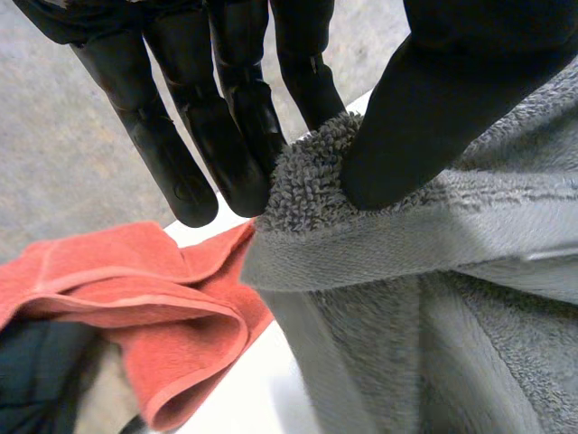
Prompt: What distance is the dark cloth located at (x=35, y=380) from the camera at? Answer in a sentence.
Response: The z-distance from the camera to the dark cloth located at (x=35, y=380) is 23.1 centimeters.

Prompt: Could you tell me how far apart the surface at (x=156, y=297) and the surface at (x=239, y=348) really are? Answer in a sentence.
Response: As the crow flies, the surface at (x=156, y=297) to the surface at (x=239, y=348) is 8.2 centimeters.

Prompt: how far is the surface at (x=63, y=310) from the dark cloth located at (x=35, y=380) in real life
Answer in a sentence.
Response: Going straight from the dark cloth located at (x=35, y=380) to the surface at (x=63, y=310) covers 4.5 centimeters.

